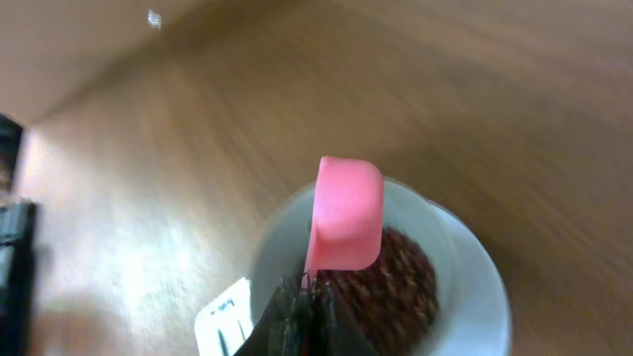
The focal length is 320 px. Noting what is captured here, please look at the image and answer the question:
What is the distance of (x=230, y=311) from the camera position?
26.1 centimetres

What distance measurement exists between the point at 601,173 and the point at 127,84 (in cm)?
75.3

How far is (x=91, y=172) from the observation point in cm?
51.5

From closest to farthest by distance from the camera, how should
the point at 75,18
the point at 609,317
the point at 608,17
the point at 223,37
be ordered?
the point at 609,317 → the point at 608,17 → the point at 223,37 → the point at 75,18

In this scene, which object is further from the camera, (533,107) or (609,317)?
(533,107)

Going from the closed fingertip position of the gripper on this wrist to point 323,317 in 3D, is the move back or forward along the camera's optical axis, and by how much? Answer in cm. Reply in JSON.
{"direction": "back", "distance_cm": 2.5}

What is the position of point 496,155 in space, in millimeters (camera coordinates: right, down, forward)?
(154, -18, 269)

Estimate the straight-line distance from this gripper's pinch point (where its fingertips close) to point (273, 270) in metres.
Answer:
0.117

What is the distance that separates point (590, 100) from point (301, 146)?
26.5cm

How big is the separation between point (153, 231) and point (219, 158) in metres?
0.116

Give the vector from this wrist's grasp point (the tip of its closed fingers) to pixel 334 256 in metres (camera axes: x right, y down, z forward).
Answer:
(0.007, -0.008, 0.015)

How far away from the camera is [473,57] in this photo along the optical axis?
1.111 feet

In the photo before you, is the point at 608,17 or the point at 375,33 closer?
the point at 608,17

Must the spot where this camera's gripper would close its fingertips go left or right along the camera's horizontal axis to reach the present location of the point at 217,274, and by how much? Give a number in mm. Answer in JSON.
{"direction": "left", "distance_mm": 94}

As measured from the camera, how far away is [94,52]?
0.735 m

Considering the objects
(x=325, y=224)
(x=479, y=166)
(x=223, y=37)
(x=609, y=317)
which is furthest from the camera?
(x=223, y=37)

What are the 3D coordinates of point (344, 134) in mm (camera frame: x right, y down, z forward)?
(33, -46, 348)

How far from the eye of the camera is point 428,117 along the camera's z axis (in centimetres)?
31.8

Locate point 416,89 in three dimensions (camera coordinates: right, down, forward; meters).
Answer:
(0.111, -0.095, 0.344)

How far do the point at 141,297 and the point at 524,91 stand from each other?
1.399 feet

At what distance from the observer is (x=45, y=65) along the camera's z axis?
27.89 inches

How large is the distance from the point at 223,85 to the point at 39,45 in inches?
19.73

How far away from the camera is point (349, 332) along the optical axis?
6.3 cm

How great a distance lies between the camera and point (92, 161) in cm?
53.3

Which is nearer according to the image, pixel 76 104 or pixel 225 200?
pixel 225 200

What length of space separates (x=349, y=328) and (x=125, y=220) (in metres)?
0.430

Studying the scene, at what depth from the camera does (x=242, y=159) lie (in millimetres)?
389
